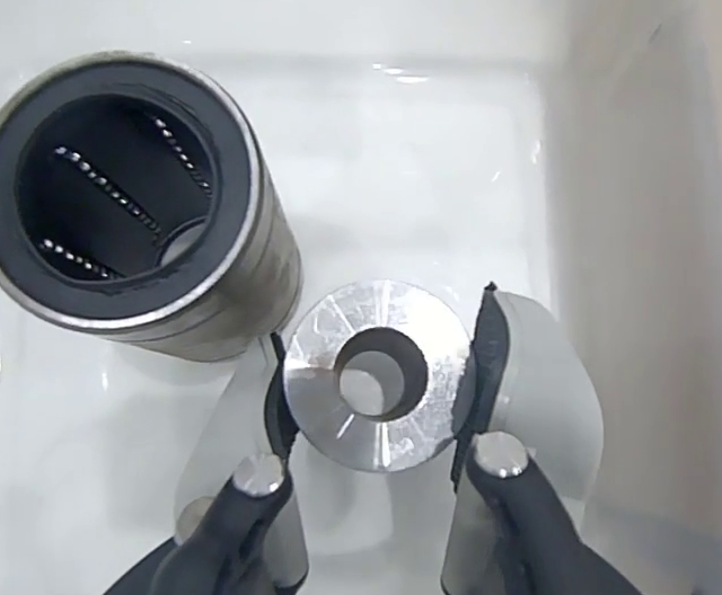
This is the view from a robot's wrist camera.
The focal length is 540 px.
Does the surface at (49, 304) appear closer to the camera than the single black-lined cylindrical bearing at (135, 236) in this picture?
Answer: Yes
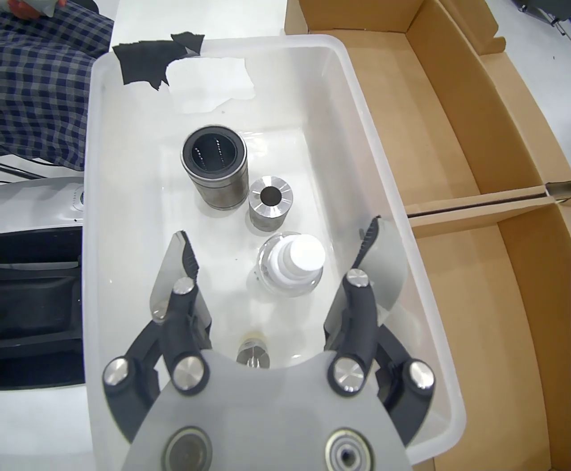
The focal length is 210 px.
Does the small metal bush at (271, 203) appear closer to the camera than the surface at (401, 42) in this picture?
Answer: Yes
